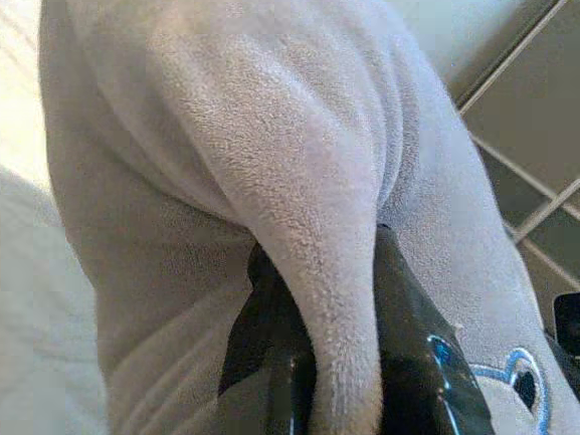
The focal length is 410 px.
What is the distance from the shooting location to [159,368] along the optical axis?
112 millimetres

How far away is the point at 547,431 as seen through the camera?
9.5 centimetres

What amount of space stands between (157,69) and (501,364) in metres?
0.10

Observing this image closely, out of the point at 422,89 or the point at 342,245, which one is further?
the point at 422,89

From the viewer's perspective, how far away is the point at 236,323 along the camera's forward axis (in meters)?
0.07

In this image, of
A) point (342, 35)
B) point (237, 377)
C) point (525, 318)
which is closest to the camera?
point (237, 377)

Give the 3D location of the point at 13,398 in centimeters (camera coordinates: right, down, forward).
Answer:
(-16.6, 10.9, 24.8)

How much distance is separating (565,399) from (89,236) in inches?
5.71

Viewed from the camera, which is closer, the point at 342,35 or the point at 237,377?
the point at 237,377

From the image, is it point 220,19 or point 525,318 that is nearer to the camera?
point 220,19

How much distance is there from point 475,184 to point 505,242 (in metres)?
0.02

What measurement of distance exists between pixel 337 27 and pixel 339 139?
0.03 meters

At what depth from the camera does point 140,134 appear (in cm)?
8.8

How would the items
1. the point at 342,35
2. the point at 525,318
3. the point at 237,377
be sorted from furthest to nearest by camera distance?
the point at 525,318 > the point at 342,35 > the point at 237,377

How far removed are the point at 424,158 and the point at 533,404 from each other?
0.07m

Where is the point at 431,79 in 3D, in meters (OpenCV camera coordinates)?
(0.039, -0.038, 0.112)

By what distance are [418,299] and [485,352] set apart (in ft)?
0.16

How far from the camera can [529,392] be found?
0.10 metres

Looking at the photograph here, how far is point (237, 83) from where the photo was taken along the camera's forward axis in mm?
68

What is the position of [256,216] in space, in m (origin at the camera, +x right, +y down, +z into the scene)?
(-0.005, 0.000, 0.062)

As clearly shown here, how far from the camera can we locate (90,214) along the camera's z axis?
0.420 feet

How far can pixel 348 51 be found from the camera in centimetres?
8.6

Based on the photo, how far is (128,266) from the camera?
0.413 feet
